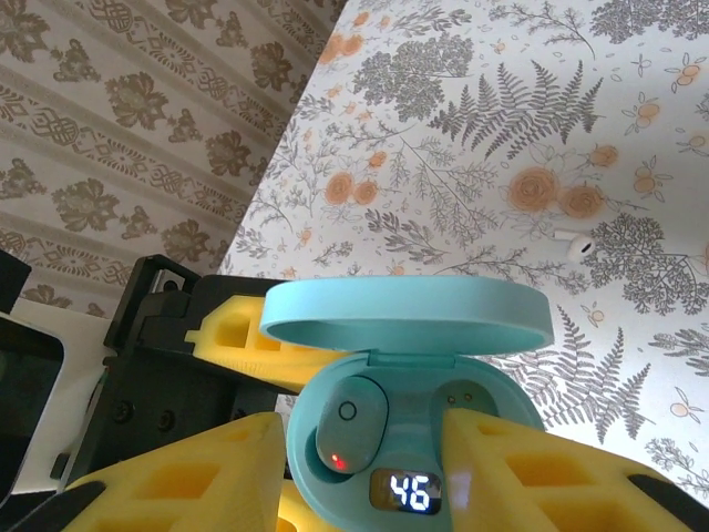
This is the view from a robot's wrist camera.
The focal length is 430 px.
Seen from the wrist camera, is moving the display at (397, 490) toward the white earbud at (582, 246) a move to the right or to the left?
right
I need the small teal plastic earbud at (352, 420) at the white earbud at (582, 246). Do I move it left or right in the picture?
right
Starting at the white earbud at (582, 246) in the picture, would you move down or up to reach the display?
down
To head to the small teal plastic earbud at (352, 420), should the white earbud at (582, 246) move down or up in the image?
down
